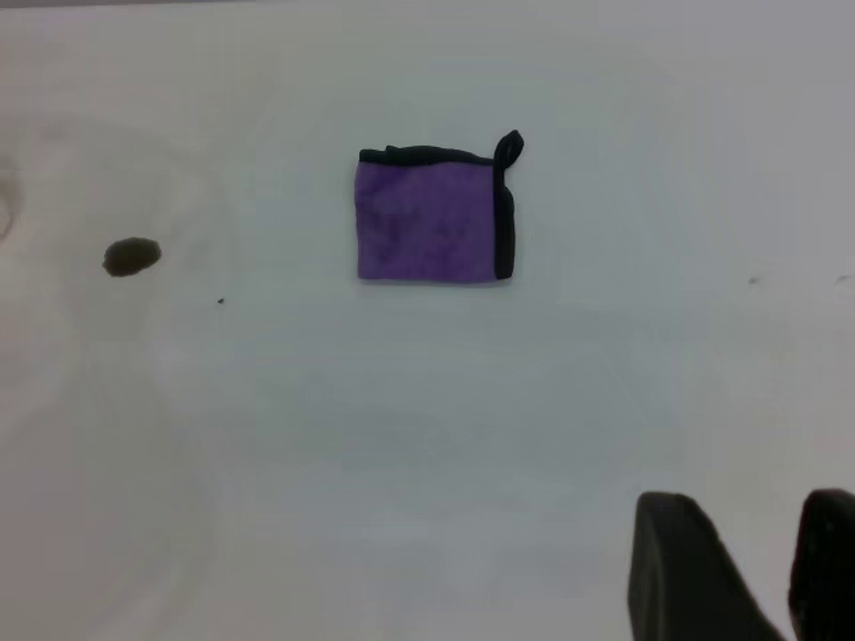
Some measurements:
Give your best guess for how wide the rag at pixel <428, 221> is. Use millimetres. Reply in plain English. The real width of the rag at pixel <428, 221> is roughly 118 millimeters.
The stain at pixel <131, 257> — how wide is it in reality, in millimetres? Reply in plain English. The true width of the stain at pixel <131, 257> is 42 millimeters.
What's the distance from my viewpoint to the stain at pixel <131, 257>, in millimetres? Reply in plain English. In this image, the depth of the stain at pixel <131, 257> is roughly 605 millimeters.
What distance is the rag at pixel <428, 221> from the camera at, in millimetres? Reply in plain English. The rag at pixel <428, 221> sits 602 millimeters from the camera.
